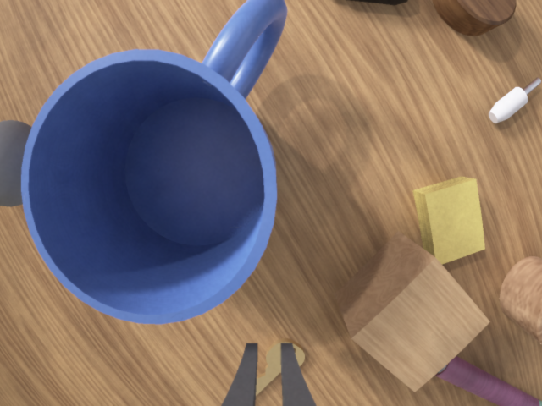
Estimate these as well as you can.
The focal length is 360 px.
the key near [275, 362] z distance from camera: 17.5 cm
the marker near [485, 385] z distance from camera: 16.6 cm
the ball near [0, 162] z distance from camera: 12.5 cm
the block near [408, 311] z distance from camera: 12.7 cm
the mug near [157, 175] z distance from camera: 16.1 cm
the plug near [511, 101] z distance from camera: 14.7 cm
